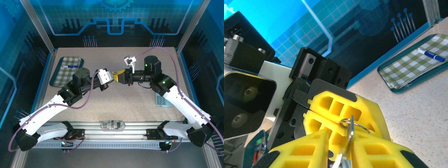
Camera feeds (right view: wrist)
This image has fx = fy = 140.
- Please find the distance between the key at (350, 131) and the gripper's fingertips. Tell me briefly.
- Measured from the fingertips, the key at (350, 131) is 1.6 centimetres away.
